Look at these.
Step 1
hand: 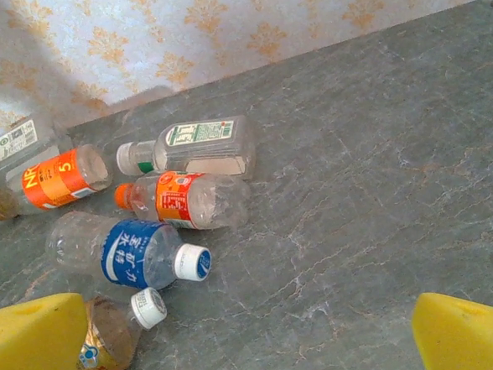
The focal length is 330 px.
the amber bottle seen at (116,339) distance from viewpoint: 255 mm.
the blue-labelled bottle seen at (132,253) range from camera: 281 mm.
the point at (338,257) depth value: 298 mm.
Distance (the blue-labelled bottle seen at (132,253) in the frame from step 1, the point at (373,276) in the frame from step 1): 209 mm.
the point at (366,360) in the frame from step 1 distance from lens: 246 mm.
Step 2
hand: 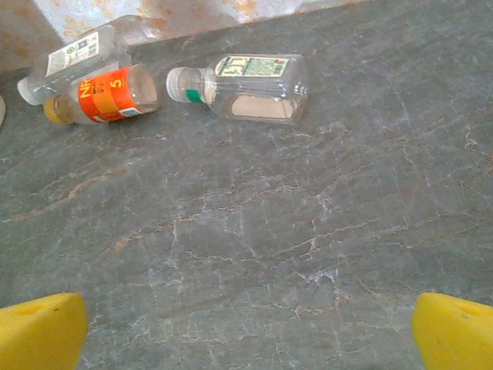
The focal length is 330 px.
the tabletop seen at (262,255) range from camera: 290 mm.
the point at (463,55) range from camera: 343 mm.
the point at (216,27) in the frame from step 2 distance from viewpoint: 498 mm.
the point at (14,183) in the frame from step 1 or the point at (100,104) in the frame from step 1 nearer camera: The point at (14,183) in the frame from step 1.
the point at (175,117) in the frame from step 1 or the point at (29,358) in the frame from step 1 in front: The point at (29,358) in the frame from step 1.
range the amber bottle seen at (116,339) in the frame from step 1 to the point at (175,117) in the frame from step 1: 314 mm.
